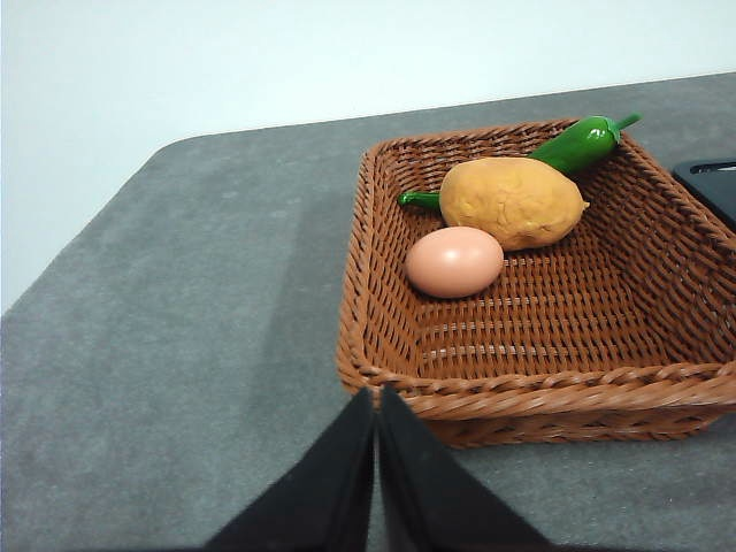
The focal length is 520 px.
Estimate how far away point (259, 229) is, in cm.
46.2
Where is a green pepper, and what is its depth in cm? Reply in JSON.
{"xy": [582, 142], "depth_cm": 36.7}
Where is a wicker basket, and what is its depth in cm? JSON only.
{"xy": [381, 334], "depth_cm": 25.4}
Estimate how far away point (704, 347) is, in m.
0.250
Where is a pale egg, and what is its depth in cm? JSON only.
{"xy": [453, 261], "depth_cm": 30.6}
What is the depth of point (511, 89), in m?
0.702
